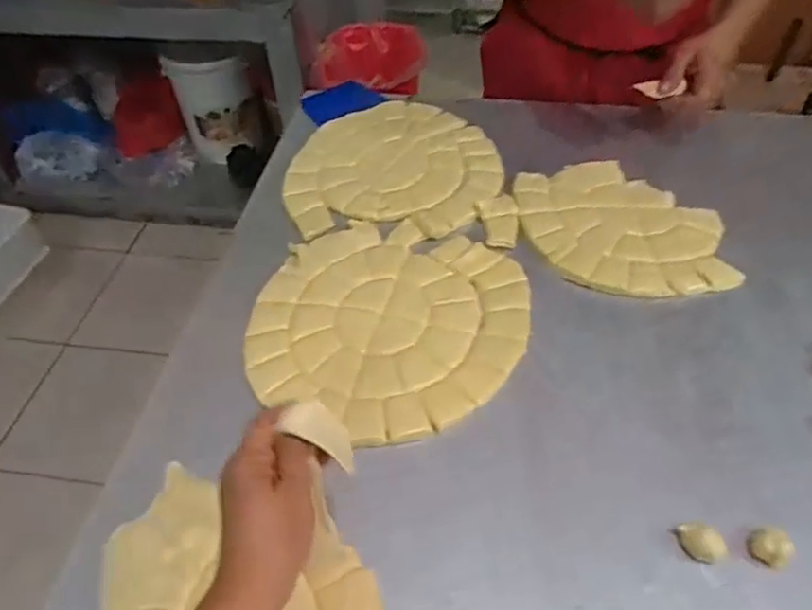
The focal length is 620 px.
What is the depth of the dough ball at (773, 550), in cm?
51.3
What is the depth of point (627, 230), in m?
0.785
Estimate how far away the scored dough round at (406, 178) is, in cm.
90.7
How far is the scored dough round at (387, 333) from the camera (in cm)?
69.8
